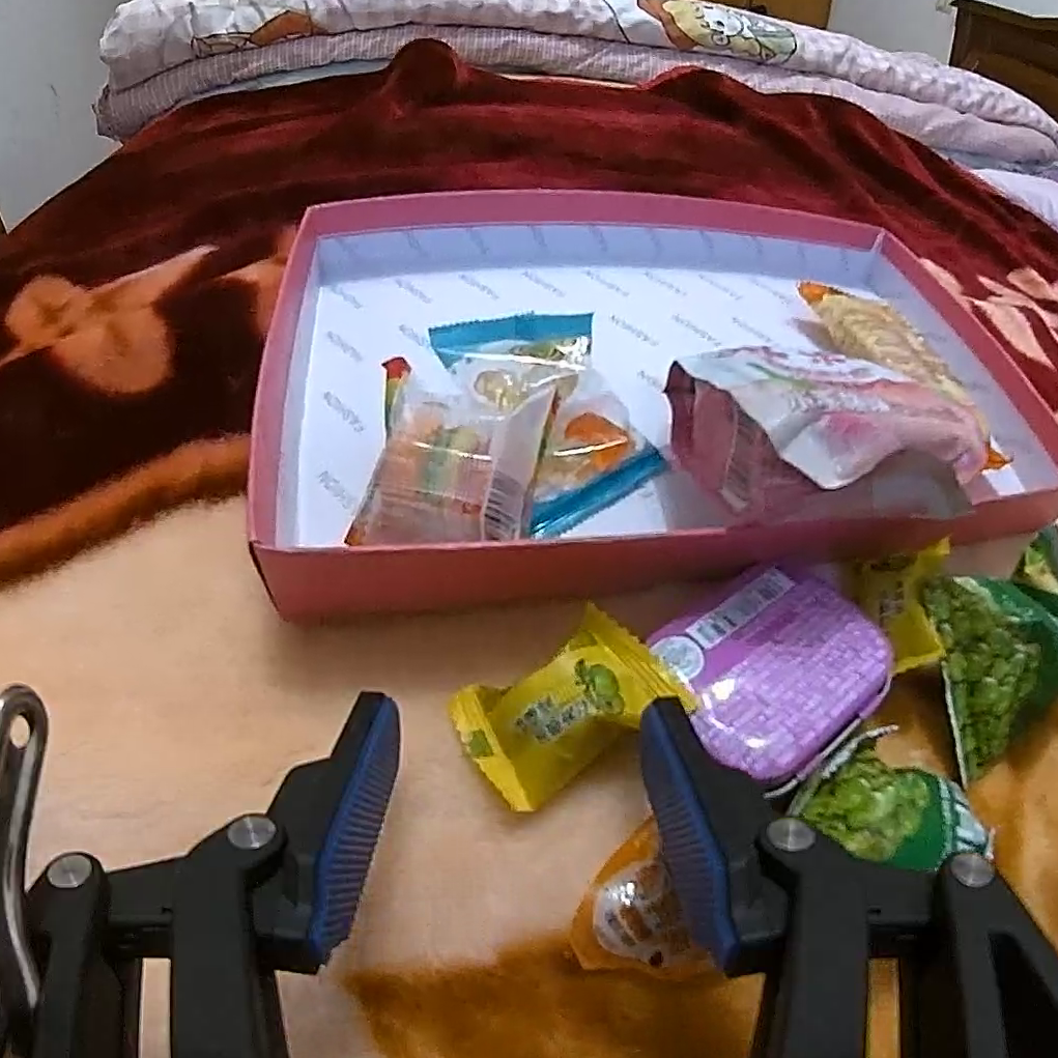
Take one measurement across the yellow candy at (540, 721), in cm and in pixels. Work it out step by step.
Real size ~ 4.5 cm
Edge pixels: (474, 769), (645, 645)
Size in the image = sqrt((645 - 474)**2 + (769 - 645)**2) = 211 px
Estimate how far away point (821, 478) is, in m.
0.116
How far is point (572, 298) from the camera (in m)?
0.238
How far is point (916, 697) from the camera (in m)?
0.150
